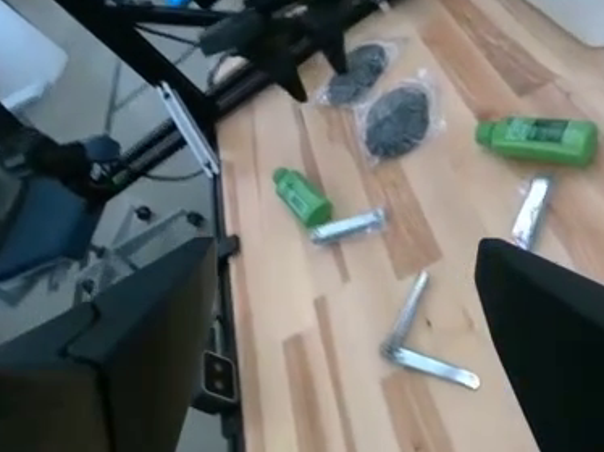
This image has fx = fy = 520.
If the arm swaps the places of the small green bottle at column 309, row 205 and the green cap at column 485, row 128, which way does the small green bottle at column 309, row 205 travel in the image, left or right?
right
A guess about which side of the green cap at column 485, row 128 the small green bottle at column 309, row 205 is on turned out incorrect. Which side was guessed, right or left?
right
